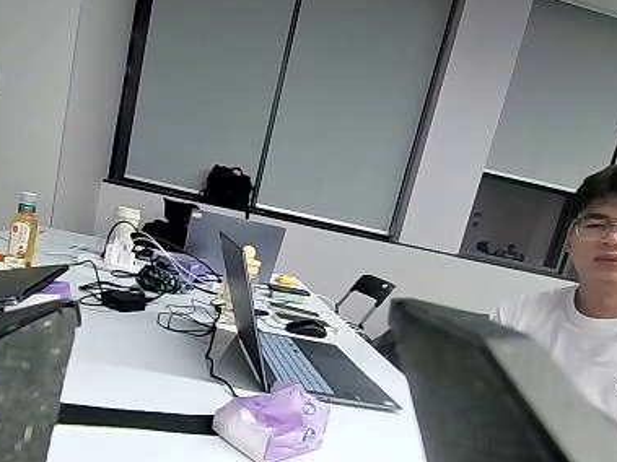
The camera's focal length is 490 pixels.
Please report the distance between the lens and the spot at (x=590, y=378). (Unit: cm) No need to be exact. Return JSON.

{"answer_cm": 98}

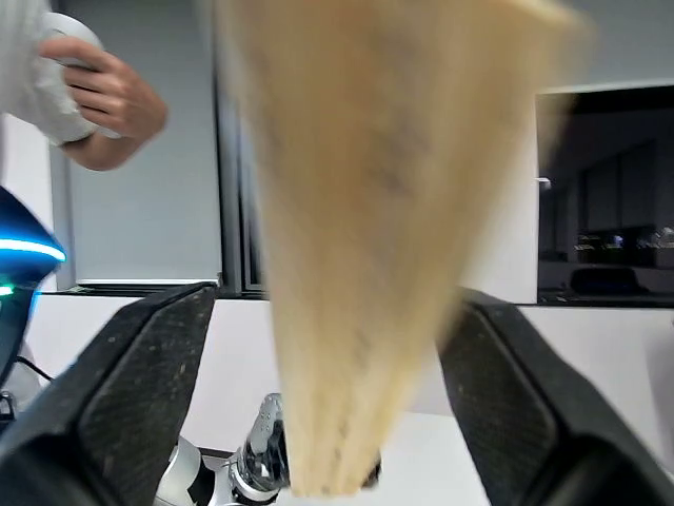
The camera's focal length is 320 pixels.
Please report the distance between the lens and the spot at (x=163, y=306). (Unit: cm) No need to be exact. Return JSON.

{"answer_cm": 7}

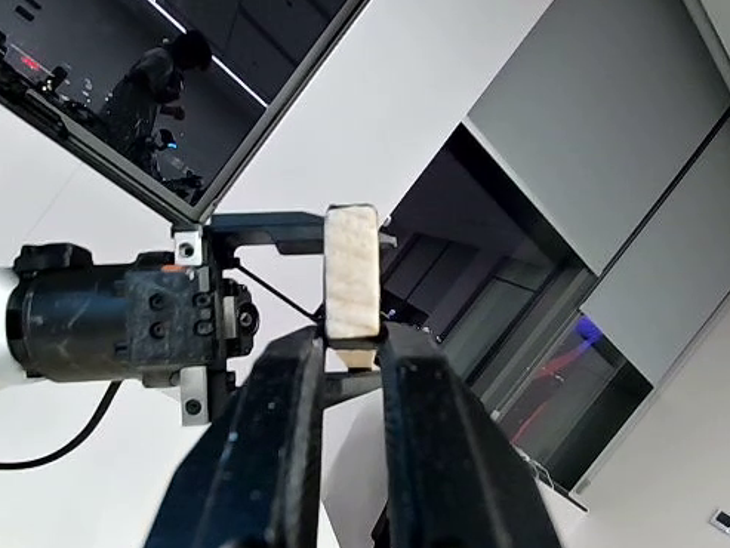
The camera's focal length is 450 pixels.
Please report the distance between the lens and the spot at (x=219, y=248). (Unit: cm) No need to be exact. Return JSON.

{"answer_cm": 20}

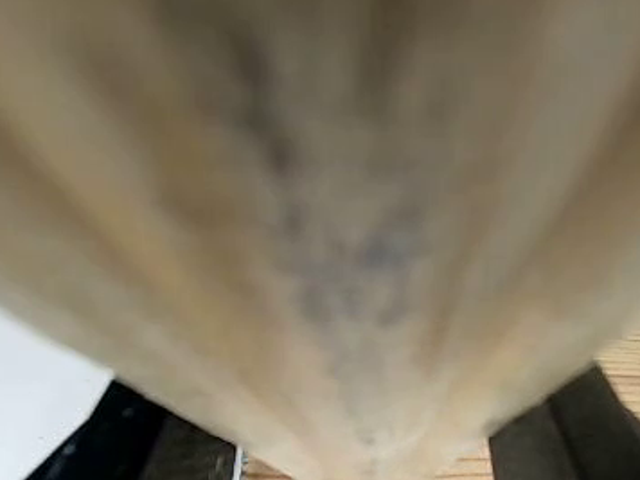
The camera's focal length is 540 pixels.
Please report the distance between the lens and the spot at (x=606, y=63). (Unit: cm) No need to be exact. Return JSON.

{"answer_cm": 5}

